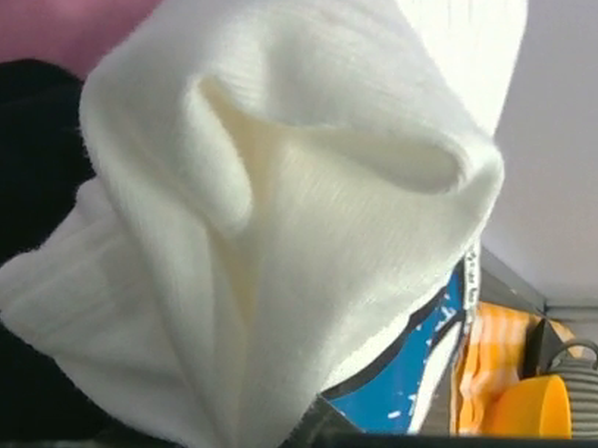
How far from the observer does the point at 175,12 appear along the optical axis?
0.097 m

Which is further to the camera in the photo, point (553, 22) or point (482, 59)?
point (553, 22)

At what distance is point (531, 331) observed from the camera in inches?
26.27

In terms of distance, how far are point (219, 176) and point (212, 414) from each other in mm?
38

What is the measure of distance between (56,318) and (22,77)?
94 millimetres

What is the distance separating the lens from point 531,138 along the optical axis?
1.306 ft

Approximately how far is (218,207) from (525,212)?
488 mm

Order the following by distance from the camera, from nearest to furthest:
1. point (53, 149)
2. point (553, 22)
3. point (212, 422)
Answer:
point (212, 422)
point (53, 149)
point (553, 22)

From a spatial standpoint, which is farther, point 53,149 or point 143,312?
point 53,149

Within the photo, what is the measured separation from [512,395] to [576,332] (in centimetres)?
37.1

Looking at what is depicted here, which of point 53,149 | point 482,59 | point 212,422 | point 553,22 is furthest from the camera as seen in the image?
point 553,22

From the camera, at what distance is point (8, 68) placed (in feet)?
0.505

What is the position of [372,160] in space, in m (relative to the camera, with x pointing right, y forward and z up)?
(0.012, 0.100, 0.010)

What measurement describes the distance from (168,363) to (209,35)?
53mm

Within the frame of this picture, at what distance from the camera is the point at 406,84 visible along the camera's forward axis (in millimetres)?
99

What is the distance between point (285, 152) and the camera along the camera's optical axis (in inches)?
3.89

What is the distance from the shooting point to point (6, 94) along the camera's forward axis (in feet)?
0.513

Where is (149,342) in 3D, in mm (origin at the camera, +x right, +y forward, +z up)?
(-25, 91, -19)

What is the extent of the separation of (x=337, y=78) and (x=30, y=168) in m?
0.088

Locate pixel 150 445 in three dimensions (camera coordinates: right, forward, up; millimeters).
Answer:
(-20, 75, -30)

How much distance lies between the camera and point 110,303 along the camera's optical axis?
0.093 meters

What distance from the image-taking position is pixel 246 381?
0.087 metres

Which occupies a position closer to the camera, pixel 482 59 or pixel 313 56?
pixel 313 56
